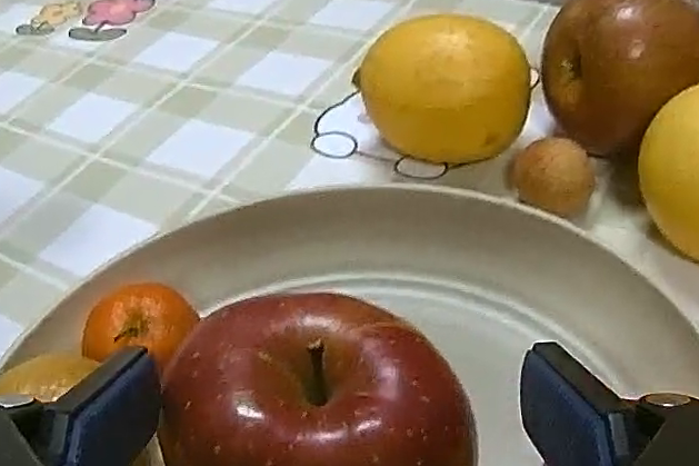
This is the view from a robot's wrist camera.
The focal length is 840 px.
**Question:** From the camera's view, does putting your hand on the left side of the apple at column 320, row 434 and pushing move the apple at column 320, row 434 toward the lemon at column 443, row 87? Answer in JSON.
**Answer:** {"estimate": "yes"}

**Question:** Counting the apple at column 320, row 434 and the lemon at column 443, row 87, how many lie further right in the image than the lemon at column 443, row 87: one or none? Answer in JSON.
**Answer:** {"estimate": "none"}

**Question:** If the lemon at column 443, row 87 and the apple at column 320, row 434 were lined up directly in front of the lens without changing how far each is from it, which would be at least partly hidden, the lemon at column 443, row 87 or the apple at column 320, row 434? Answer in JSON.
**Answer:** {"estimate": "the lemon"}

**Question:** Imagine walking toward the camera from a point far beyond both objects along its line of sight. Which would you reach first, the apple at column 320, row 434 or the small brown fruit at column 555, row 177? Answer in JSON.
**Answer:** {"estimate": "the small brown fruit"}

